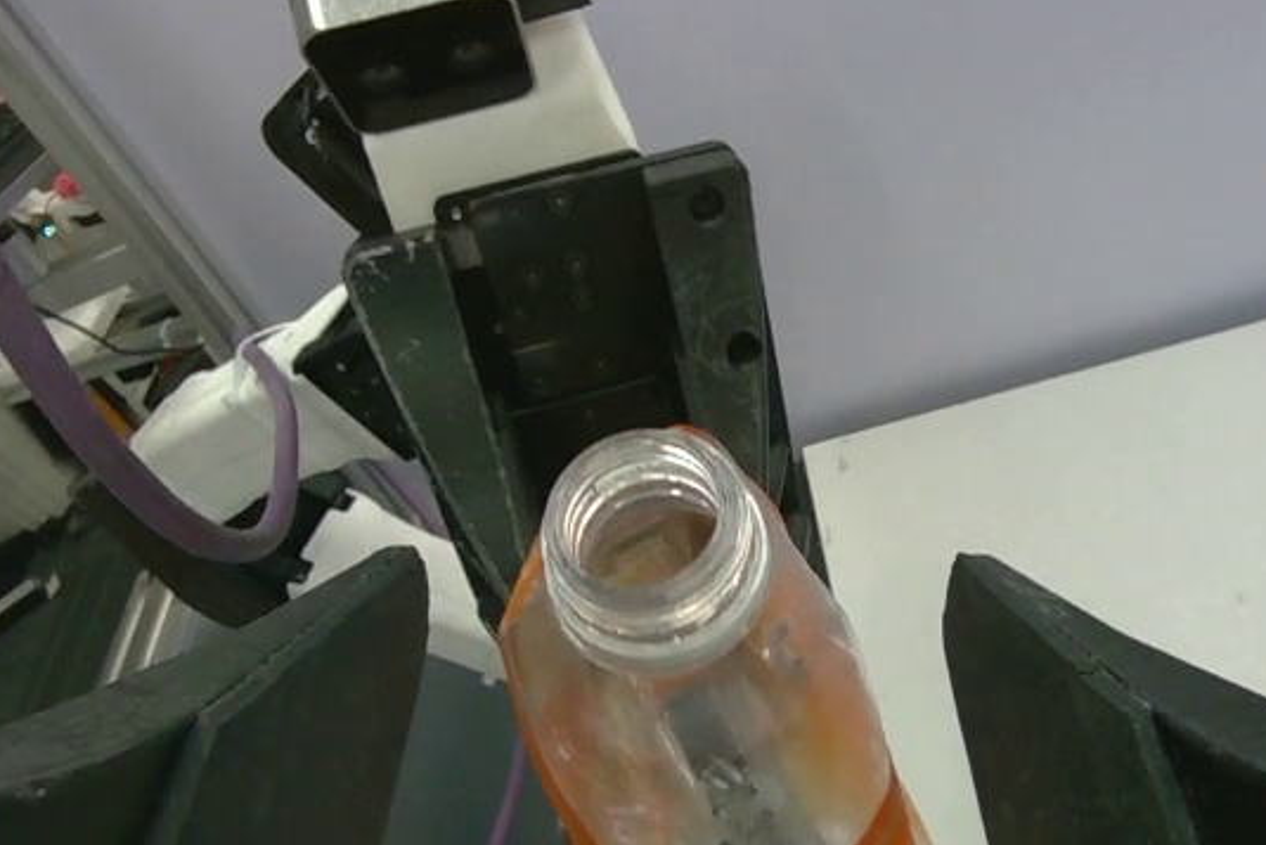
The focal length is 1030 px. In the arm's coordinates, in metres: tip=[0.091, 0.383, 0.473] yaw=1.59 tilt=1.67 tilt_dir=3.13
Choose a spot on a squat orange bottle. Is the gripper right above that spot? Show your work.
Squat orange bottle: pixel (680, 659)
Where the gripper would land: (683, 571)
Error right in the picture ≈ 0.000 m
Error up in the picture ≈ -0.016 m
Picture right, in the arm's axes = (cos(yaw), sin(yaw)) = (cos(1.59), sin(1.59)) = (-0.019, 1.000)
Picture up, in the arm's axes = (-sin(yaw), cos(yaw)) = (-1.000, -0.019)
Move = error right × picture right + error up × picture up = 0.000 × (-0.019, 1.000) + (-0.016) × (-1.000, -0.019) = (0.016, 0.000) m
New position = tip + move = (0.091, 0.383) + (0.016, 0.000) = (0.107, 0.383) m
Length of the move = √(0.016² + 0.000²) = 0.016 m
Lined up (within 0.02 m)? 0.016 < 0.02, so yes
